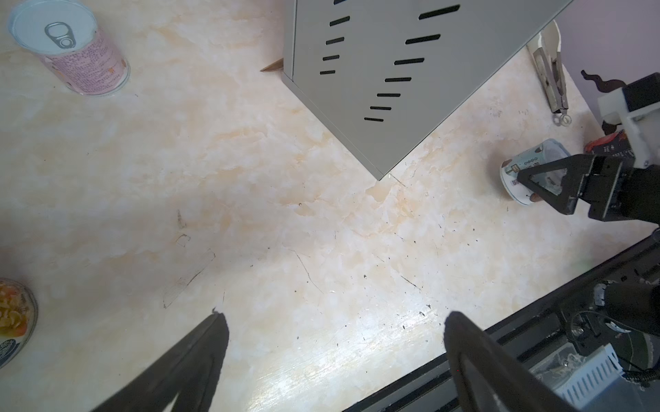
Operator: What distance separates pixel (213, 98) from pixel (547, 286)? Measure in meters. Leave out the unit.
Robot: 0.572
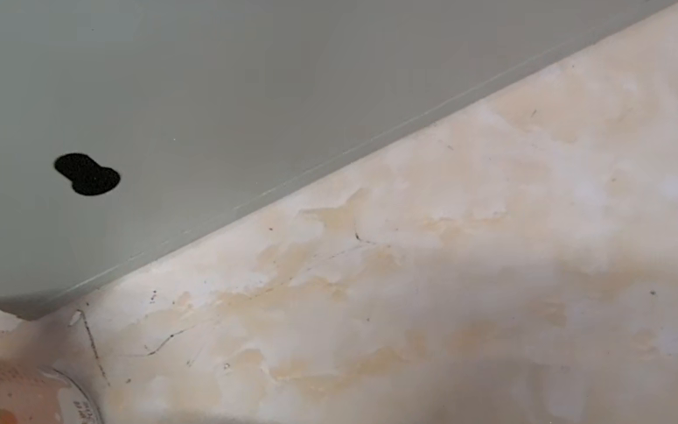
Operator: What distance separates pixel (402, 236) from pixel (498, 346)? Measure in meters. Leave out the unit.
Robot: 0.051
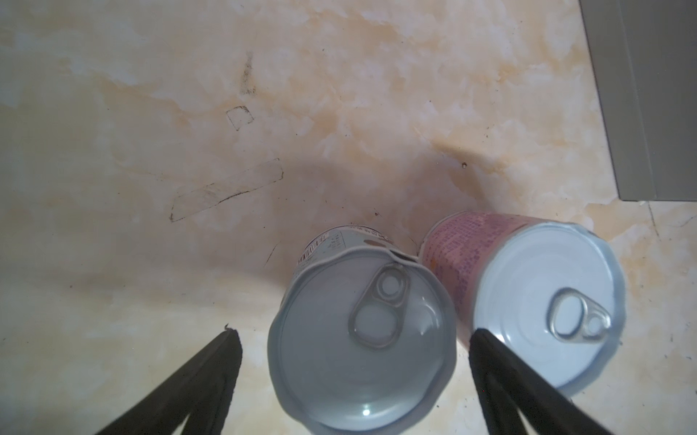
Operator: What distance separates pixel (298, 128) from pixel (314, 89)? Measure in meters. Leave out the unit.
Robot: 0.024
